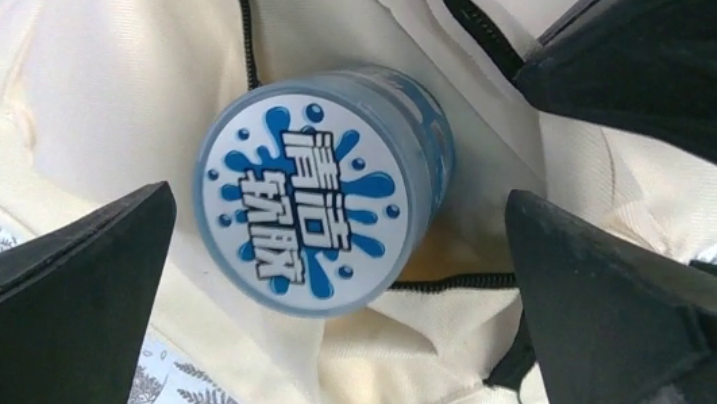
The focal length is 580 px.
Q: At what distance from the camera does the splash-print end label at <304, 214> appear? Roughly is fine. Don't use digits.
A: fifteen centimetres
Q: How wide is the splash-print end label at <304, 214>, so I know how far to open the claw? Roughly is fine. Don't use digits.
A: six centimetres
